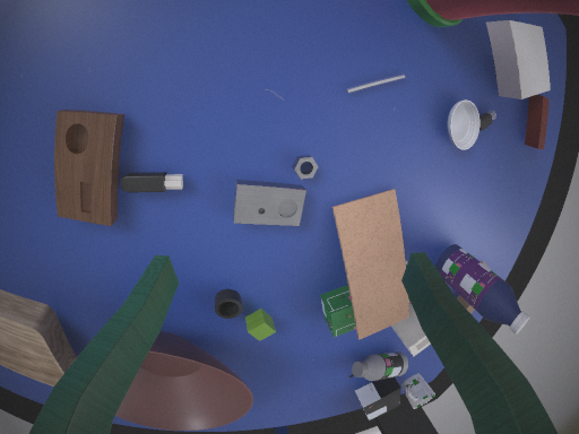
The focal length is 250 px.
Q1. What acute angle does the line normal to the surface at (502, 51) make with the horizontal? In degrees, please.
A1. 0°

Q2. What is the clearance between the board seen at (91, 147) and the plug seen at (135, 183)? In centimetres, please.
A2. 0.6 cm

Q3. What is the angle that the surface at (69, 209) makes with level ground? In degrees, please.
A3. 0°

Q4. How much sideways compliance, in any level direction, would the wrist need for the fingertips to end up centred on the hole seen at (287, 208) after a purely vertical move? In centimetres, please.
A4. 4.1 cm

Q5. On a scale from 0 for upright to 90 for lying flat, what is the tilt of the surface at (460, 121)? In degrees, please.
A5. 90°

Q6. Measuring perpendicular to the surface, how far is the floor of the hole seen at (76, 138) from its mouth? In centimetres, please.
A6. 1.0 cm

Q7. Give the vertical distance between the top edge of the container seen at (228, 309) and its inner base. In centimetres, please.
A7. 1.5 cm

